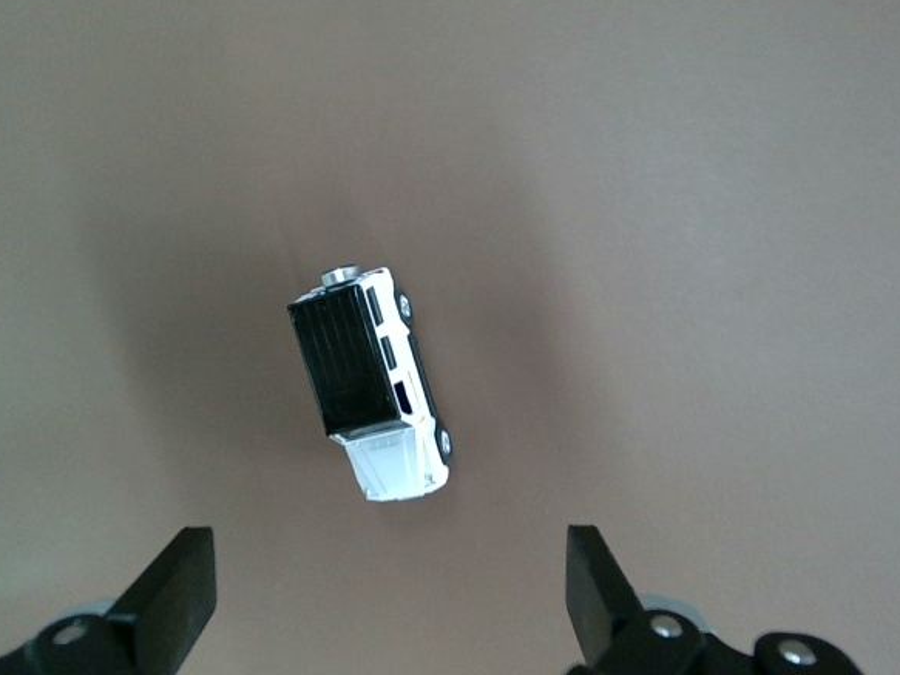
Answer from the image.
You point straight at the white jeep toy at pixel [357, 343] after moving 2.6 cm to the left and 3.4 cm up.
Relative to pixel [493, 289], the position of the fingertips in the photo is lower.
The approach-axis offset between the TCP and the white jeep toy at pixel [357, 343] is 14.1 cm.
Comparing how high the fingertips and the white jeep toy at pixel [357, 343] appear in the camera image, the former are lower.
